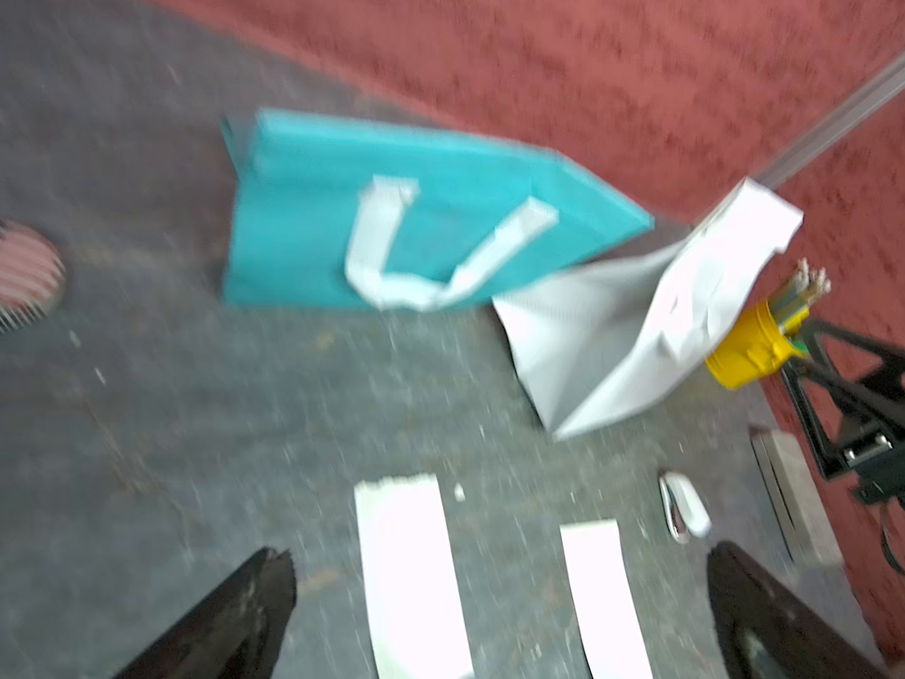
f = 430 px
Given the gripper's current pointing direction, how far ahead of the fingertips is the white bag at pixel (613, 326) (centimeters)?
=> 29.5 centimeters
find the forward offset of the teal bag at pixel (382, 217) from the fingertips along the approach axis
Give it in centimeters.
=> 18.9 centimeters
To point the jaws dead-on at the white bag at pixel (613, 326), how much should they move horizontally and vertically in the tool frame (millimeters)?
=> 109 millimeters to the right and 97 millimeters down
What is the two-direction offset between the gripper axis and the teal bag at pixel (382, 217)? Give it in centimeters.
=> 6.6 centimeters to the left and 2.5 centimeters up
